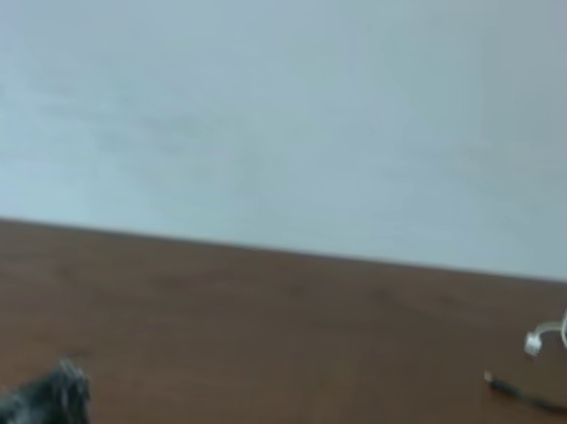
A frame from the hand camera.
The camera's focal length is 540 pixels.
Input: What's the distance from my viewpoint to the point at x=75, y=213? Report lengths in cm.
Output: 67.3
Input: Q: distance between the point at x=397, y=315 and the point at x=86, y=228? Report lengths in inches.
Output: 15.3
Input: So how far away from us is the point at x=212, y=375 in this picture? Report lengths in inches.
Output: 17.6
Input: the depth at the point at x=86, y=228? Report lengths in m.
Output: 0.678
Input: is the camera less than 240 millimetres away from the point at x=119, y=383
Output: no
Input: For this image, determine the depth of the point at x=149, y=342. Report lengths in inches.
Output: 18.9
